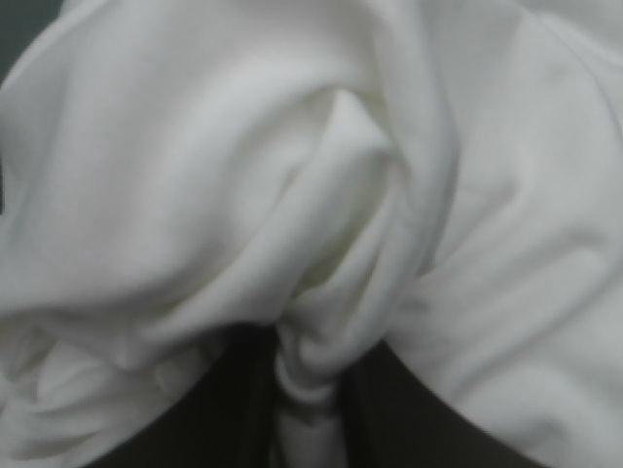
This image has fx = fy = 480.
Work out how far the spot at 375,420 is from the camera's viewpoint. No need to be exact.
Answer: 7 centimetres.
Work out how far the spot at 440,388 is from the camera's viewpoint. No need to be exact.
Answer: 10 centimetres.
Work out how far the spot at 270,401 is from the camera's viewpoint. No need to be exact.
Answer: 9 centimetres.
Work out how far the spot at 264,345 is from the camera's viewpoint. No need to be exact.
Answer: 9 centimetres.
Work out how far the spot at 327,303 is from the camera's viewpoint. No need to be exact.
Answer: 9 centimetres.
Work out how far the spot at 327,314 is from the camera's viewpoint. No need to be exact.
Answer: 10 centimetres.
